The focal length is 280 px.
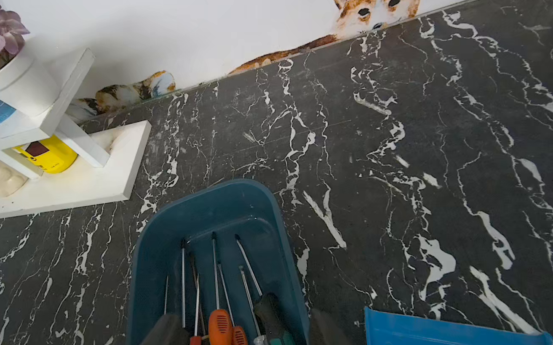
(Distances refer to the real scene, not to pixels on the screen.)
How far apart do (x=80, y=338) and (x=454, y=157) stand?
498 millimetres

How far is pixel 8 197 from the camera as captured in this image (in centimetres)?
51.0

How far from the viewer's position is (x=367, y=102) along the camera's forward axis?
0.417 meters

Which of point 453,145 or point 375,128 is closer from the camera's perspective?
point 453,145

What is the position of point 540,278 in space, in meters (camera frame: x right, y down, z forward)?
(0.221, 0.084, 0.268)

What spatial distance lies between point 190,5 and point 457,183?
1.532ft

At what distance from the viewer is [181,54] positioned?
53.9 cm

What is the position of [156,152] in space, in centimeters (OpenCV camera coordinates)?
(-21.6, -3.2, 48.2)

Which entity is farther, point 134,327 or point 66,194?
point 66,194

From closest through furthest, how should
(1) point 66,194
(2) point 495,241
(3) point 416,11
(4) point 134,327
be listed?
(4) point 134,327 < (2) point 495,241 < (1) point 66,194 < (3) point 416,11

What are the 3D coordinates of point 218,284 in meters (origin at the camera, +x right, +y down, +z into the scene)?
(-0.070, 0.122, 0.328)

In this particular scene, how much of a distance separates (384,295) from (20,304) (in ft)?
1.663

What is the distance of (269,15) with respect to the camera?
1.636 ft

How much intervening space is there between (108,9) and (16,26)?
0.214m

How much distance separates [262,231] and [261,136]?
5.87 inches

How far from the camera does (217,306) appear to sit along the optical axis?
313mm

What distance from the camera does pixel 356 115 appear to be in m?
0.411

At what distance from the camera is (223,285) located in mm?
325

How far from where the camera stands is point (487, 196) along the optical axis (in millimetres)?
313

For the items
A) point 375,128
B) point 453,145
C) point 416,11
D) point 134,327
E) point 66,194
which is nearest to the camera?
point 134,327

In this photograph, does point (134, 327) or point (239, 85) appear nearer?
point (134, 327)

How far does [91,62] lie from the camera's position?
1.293 ft

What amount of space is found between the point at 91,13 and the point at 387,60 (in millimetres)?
506
